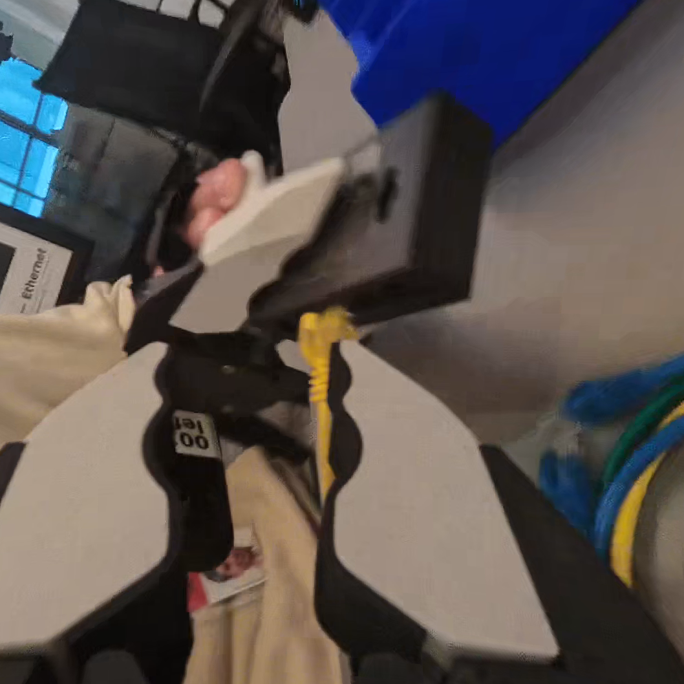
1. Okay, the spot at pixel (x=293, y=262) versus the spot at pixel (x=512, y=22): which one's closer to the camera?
the spot at pixel (x=293, y=262)
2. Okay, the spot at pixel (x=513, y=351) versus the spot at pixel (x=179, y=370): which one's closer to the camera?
the spot at pixel (x=179, y=370)
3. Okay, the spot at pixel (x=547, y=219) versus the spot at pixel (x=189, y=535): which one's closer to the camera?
the spot at pixel (x=189, y=535)
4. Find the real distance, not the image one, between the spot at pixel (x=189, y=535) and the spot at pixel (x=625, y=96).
28.1 cm
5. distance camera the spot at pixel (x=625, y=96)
28.0 cm
